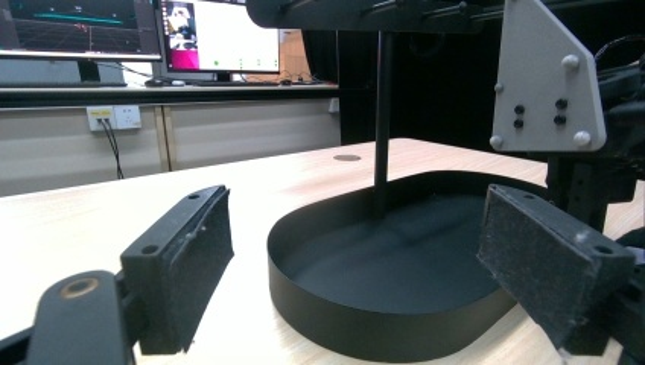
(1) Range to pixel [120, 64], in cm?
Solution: 159.3
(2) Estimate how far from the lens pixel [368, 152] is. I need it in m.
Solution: 0.623
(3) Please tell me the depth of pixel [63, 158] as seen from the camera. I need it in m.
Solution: 1.196
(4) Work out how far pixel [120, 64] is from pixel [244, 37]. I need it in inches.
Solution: 24.4
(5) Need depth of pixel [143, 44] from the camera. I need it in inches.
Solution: 61.4
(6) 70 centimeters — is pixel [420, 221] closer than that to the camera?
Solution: yes
